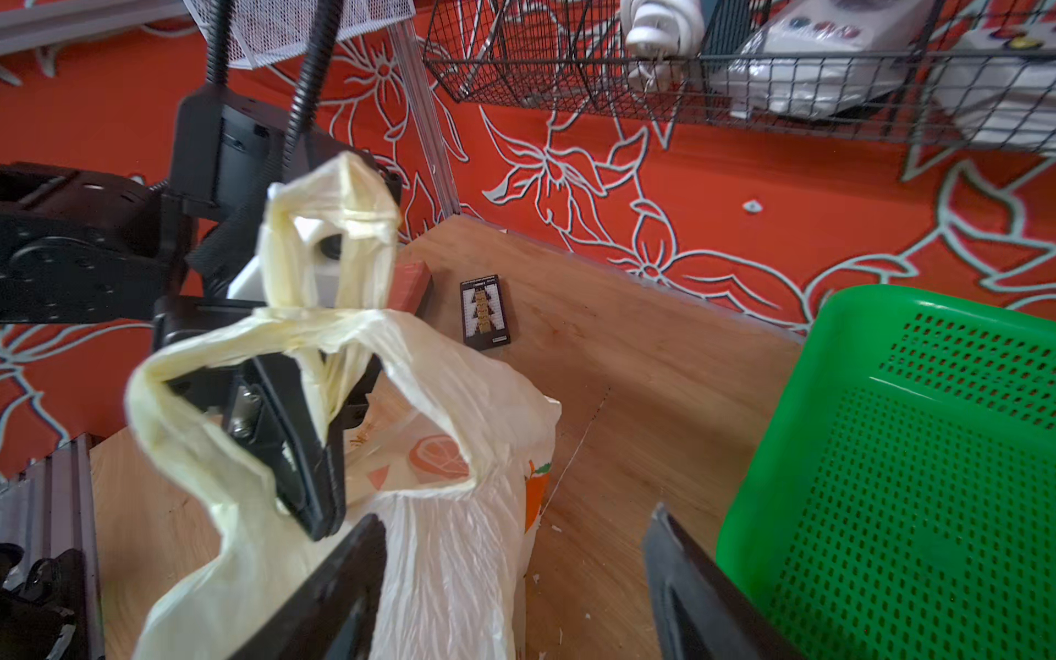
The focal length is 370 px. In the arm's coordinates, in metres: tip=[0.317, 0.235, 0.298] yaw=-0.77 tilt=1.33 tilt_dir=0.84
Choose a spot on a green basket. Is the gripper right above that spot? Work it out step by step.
Green basket: at (889, 534)
Spot straight below the gripper: below the image
Offset right in the image ≈ 0.277 m
Offset up in the image ≈ 0.093 m
Image right, in the arm's axes = (cos(yaw), sin(yaw)) = (cos(-0.77), sin(-0.77)) = (0.718, -0.696)
Image up, in the arm's axes = (-sin(yaw), cos(yaw)) = (0.696, 0.718)
Move = offset right * image right + offset up * image up = 0.277 * (0.718, -0.696) + 0.093 * (0.696, 0.718) = (0.264, -0.126) m
Target = tip + move = (0.317, 0.235) + (0.264, -0.126) = (0.581, 0.109) m
Distance to move = sqrt(0.264^2 + (-0.126)^2) = 0.293 m
Lined up (within 0.02 m)? 0.293 >= 0.02, so no
